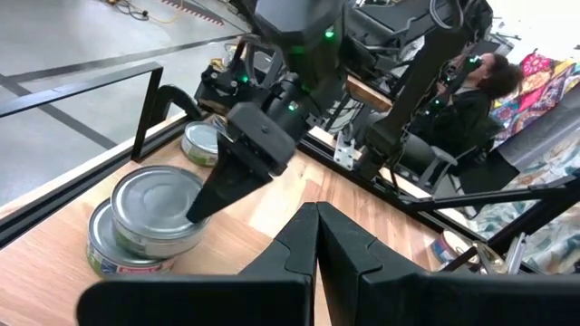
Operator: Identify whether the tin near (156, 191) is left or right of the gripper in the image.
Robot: Left
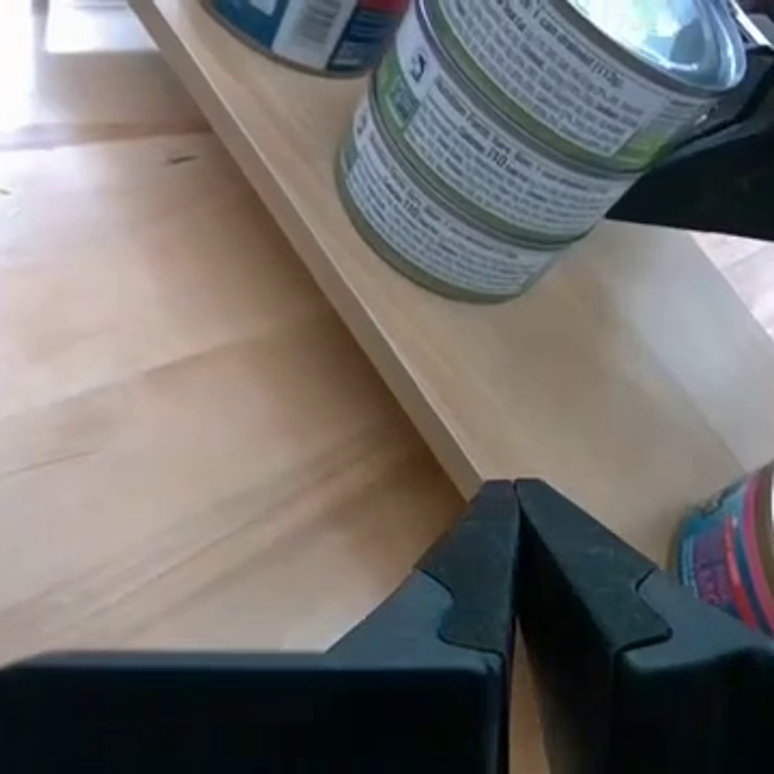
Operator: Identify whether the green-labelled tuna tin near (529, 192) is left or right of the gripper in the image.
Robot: Right
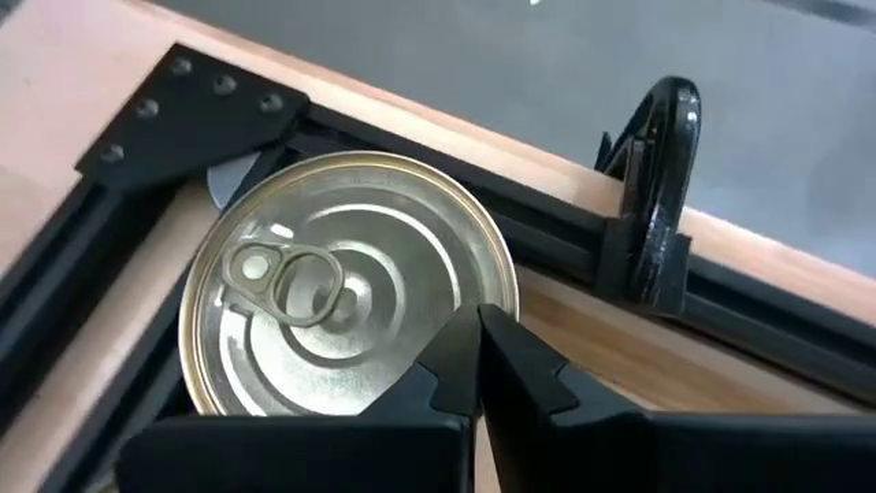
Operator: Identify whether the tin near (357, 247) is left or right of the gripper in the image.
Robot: Left
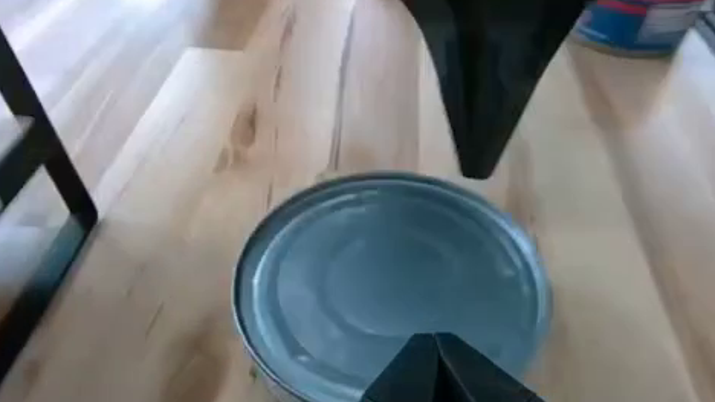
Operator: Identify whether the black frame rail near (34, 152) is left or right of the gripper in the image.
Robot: Left
